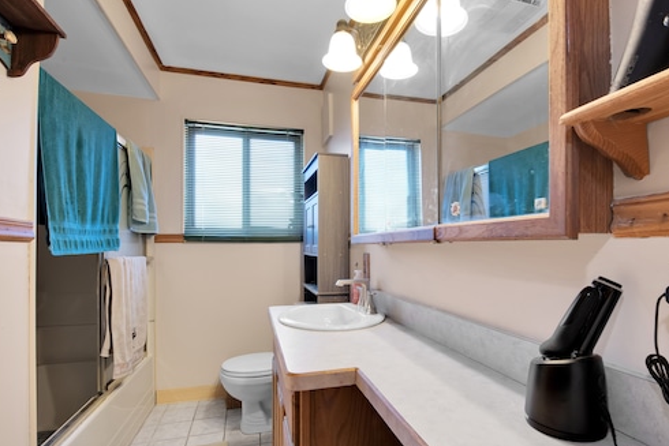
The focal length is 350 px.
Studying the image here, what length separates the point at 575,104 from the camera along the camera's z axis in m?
0.62

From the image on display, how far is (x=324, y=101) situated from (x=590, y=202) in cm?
265

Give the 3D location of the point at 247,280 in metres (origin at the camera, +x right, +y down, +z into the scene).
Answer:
(-0.68, 0.47, 2.88)

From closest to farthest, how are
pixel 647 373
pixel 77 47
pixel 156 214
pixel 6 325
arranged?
pixel 647 373 → pixel 6 325 → pixel 77 47 → pixel 156 214

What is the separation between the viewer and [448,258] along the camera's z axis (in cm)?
117

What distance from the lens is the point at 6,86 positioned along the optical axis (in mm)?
1122

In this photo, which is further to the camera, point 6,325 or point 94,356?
point 94,356

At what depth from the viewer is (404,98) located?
1.49m

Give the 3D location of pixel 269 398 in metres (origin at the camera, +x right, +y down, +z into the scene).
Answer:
(-0.41, 1.15, 2.26)

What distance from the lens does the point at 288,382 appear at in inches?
35.4

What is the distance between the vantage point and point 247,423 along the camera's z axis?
7.29 ft

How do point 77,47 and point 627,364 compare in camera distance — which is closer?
point 627,364

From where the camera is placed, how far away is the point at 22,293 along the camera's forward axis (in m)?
1.16

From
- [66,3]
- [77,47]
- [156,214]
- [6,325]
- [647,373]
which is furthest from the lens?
[156,214]

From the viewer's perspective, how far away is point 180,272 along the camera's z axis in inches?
110

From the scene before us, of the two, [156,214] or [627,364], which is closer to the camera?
[627,364]

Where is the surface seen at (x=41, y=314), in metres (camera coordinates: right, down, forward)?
(-1.57, 0.50, 2.02)

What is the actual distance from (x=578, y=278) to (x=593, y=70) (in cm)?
40

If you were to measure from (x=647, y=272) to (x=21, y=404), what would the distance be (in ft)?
5.40

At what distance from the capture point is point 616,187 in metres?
0.62

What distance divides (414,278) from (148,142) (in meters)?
2.36

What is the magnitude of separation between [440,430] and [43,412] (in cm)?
221

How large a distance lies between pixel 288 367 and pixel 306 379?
2.8 inches
